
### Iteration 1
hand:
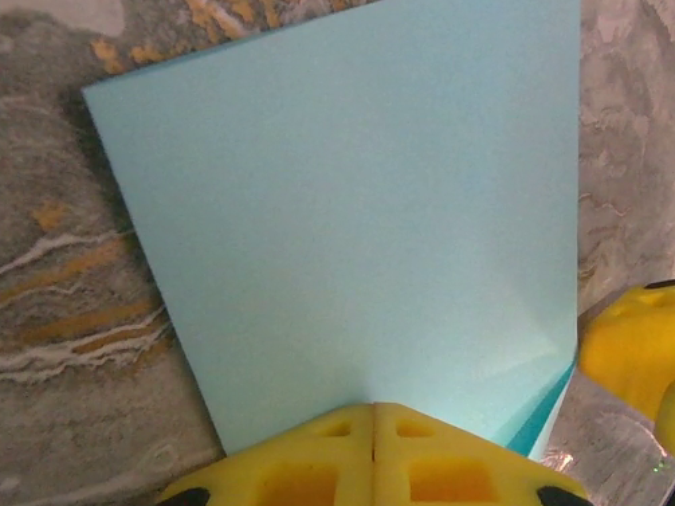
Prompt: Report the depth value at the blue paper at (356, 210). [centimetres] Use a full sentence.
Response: In this image, the depth of the blue paper at (356, 210) is roughly 8 centimetres.

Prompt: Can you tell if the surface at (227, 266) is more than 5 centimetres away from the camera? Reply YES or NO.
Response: YES.


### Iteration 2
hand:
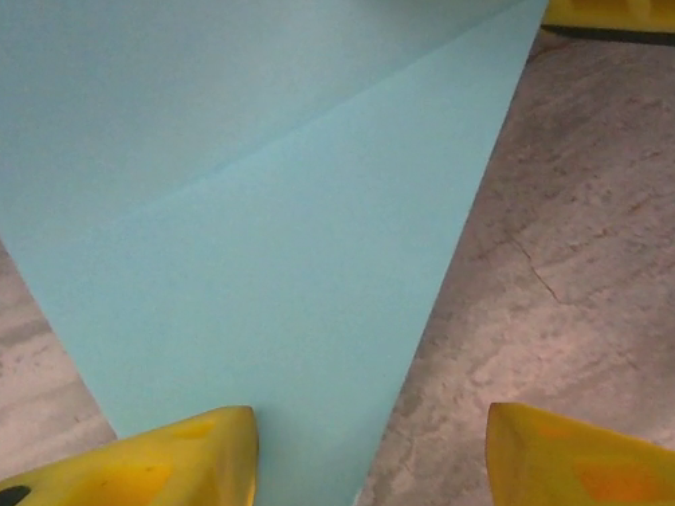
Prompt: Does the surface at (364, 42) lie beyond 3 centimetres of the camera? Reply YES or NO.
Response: YES.

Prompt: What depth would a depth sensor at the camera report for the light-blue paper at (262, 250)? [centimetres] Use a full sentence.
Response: From the look of it, the light-blue paper at (262, 250) is 9 centimetres from the camera.

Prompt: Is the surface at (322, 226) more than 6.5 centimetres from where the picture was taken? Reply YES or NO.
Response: YES.

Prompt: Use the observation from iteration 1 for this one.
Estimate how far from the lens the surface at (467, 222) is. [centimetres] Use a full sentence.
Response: The camera sees the surface at (467, 222) at a depth of 10 centimetres.

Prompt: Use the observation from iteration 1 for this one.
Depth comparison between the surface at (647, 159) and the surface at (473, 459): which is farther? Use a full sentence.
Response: Of the surface at (647, 159) and the surface at (473, 459), the camera is farther from the surface at (647, 159).

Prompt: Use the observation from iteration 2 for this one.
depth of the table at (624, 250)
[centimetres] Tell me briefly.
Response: The depth of the table at (624, 250) is 12 centimetres.

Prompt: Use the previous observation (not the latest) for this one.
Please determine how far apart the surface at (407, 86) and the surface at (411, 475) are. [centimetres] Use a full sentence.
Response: A straight line from the surface at (407, 86) to the surface at (411, 475) would be 6 centimetres long.

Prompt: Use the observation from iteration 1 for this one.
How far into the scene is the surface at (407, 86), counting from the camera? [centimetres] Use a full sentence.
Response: Relative to the camera, the surface at (407, 86) sits at a depth of 8 centimetres.

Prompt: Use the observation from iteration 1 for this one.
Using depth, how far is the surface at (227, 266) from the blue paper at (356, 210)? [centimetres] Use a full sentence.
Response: The surface at (227, 266) and the blue paper at (356, 210) sit about 2 centimetres from each other.

